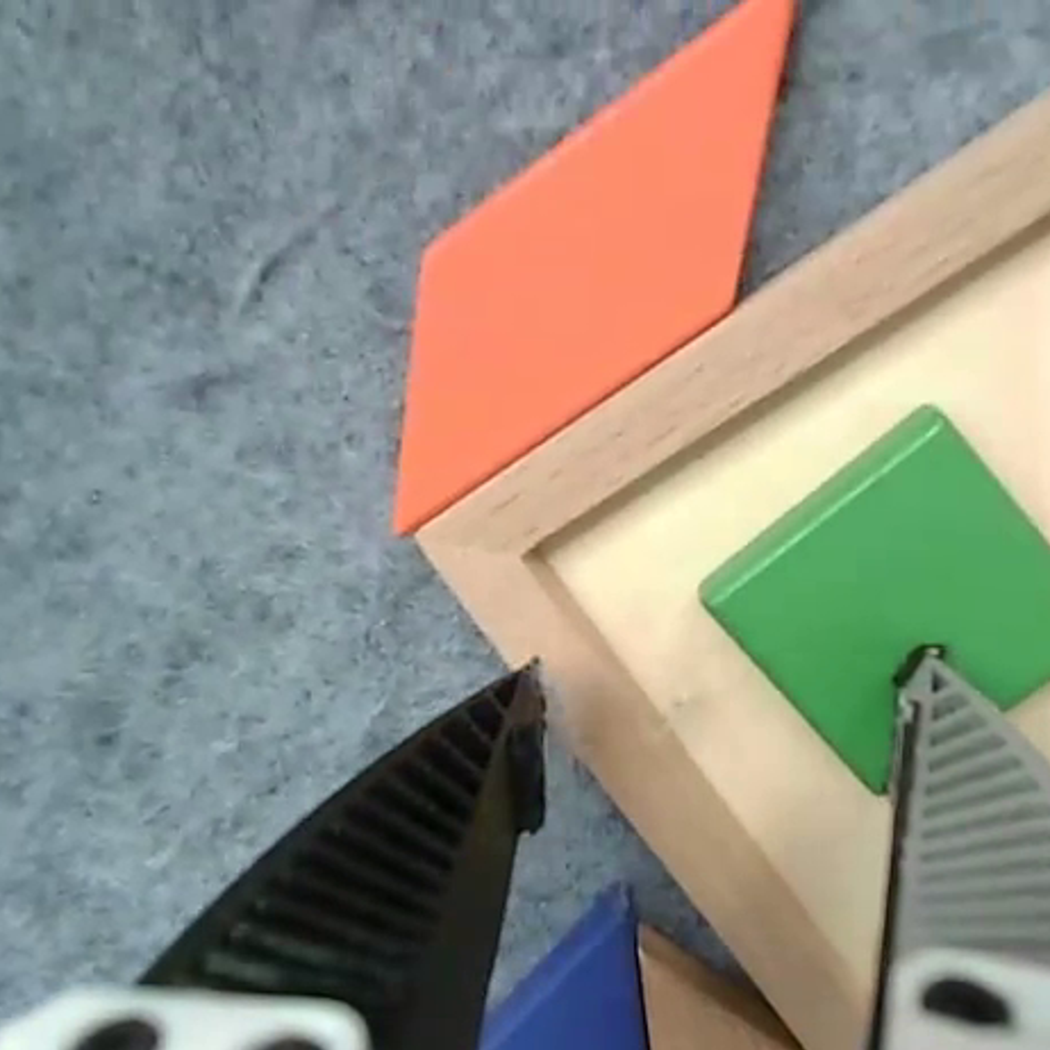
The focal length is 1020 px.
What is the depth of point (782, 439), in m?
0.124
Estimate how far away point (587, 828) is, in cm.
14.4
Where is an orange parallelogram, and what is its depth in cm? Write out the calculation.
Position in the image: (578, 248)
Opposite edges: (523, 171), (665, 357)
Apparent size = √((665 - 523)² + (357 - 171)²) = 234 px
Actual size ≈ 2.5 cm
Distance = focal length × actual size / apparent size = 1020 × 2.5 / 234 = 10.9 cm
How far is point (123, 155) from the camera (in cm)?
12.1
